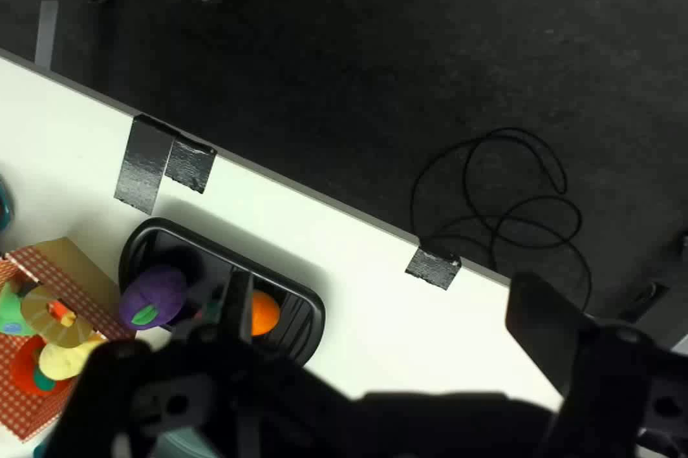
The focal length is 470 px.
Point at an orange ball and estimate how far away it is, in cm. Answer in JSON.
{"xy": [266, 307], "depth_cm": 54.0}
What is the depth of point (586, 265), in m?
1.274
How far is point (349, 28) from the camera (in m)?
1.169
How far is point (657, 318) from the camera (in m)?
1.231
